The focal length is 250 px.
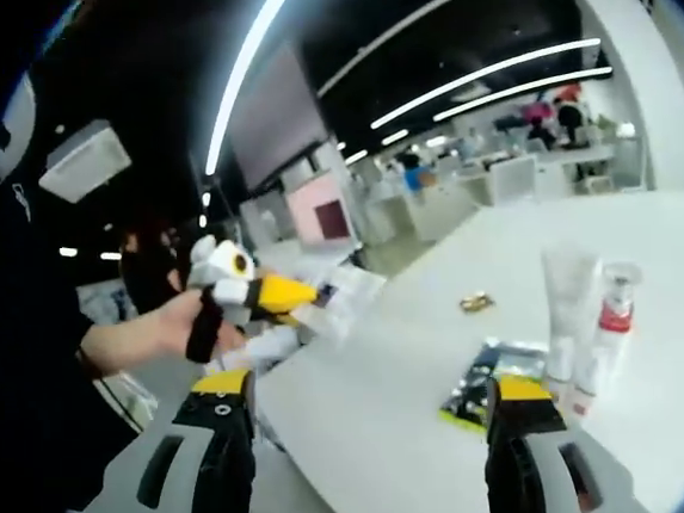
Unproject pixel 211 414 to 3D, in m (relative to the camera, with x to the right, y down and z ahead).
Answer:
(-0.048, 0.056, 0.069)

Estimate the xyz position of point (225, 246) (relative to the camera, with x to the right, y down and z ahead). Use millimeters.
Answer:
(-141, -12, 282)

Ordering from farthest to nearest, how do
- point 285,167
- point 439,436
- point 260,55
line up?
point 260,55 → point 285,167 → point 439,436

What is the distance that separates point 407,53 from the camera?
2.630 metres

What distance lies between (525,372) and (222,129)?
3.485m

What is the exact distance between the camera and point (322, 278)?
0.217 metres

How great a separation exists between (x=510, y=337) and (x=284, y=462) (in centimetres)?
39.4

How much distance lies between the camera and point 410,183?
3049 mm

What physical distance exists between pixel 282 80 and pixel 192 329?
645mm

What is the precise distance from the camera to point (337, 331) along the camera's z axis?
0.179 m

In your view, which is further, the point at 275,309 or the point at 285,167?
the point at 285,167

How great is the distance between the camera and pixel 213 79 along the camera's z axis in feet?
6.476

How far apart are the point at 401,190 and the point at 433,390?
3.162m

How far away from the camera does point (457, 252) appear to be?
730mm

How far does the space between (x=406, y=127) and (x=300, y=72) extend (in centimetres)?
510.0

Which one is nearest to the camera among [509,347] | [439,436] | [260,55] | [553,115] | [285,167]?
[439,436]

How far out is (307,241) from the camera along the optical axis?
36.88 inches

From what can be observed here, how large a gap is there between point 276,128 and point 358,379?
2.243ft

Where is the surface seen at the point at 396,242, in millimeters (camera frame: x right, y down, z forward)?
(842, -212, 3835)

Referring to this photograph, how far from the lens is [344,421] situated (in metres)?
0.319

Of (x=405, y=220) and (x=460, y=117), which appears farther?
(x=460, y=117)

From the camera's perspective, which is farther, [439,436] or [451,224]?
[451,224]

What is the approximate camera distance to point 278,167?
0.732 metres
